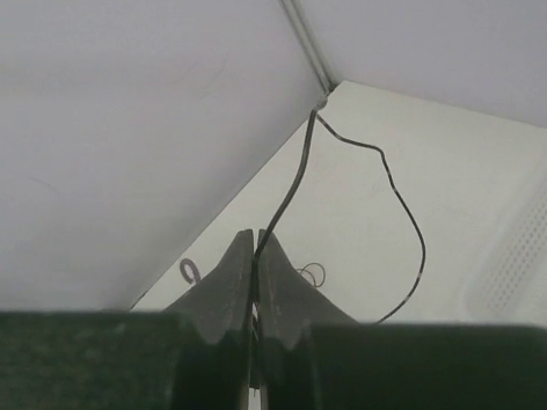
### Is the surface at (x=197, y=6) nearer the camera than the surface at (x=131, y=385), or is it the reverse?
surface at (x=131, y=385)

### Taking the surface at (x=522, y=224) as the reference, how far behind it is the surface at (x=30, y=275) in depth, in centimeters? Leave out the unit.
22.9

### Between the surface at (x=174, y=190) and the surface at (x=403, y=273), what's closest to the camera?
surface at (x=403, y=273)

